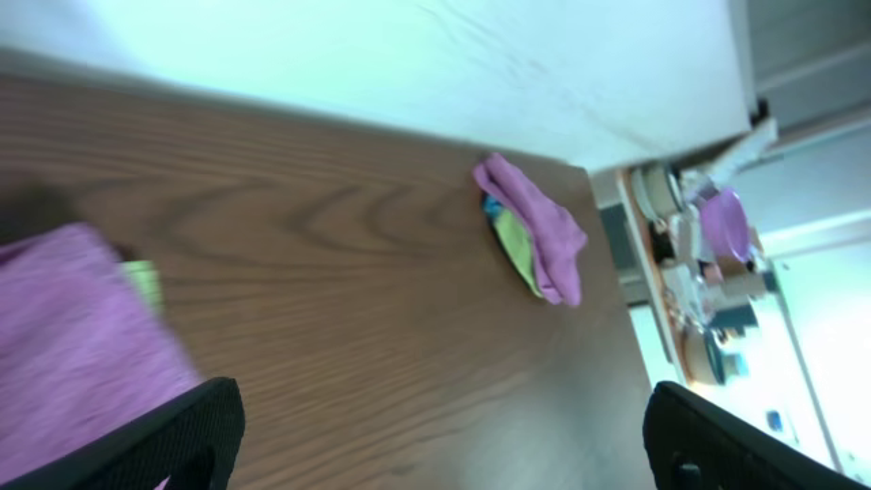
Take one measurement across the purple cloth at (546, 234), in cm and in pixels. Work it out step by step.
Actual size ≈ 26.3 cm
Opposite edges: (500, 155), (580, 293)
Apparent size = √((580 - 500)² + (293 - 155)²) = 160 px
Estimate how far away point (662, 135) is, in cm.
112.6
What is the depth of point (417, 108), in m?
0.54
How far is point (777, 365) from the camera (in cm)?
303.1
